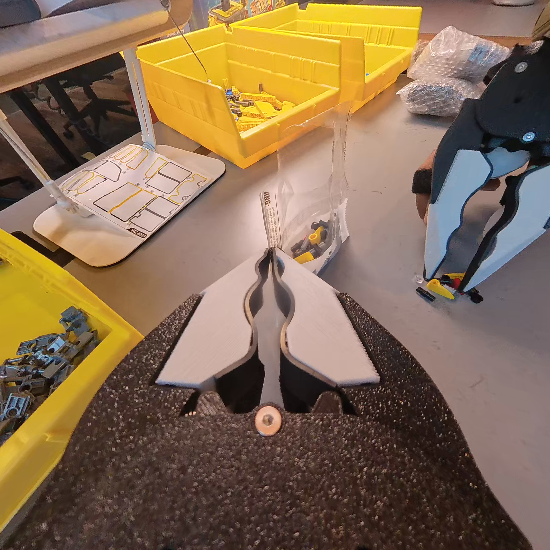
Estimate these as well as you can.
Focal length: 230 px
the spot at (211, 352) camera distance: 7 centimeters
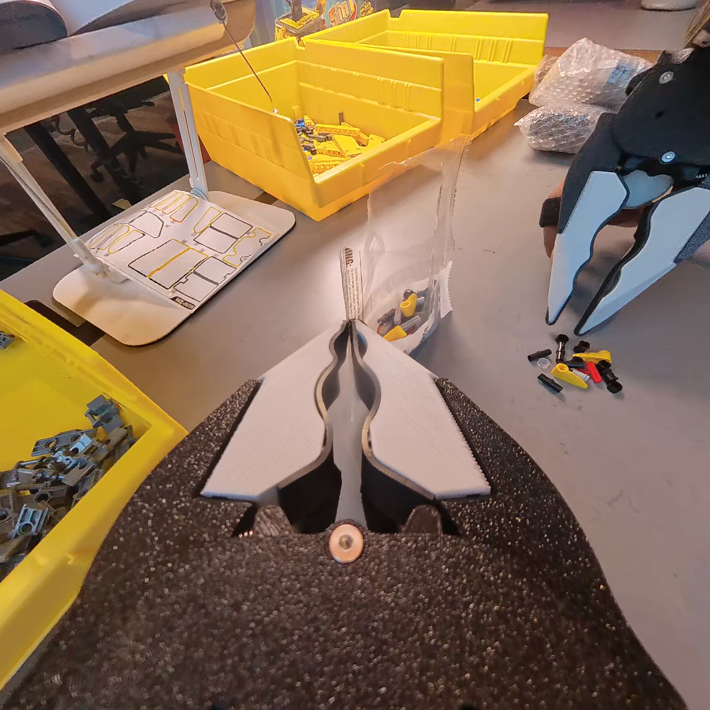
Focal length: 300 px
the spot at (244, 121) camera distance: 31 centimeters
